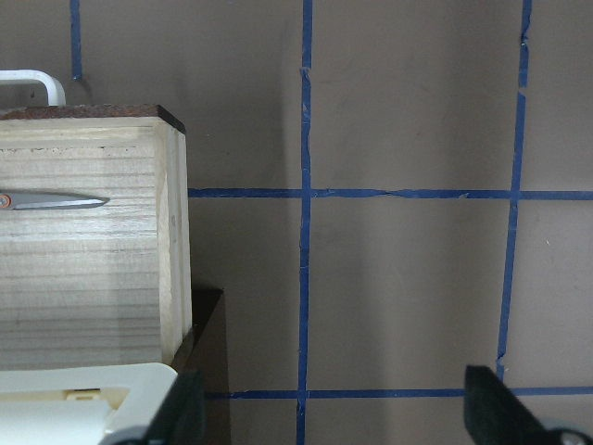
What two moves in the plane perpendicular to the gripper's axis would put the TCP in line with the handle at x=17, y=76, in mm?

Left: 227 mm, up: 154 mm

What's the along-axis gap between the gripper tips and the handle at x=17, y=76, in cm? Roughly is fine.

Approximately 18 cm

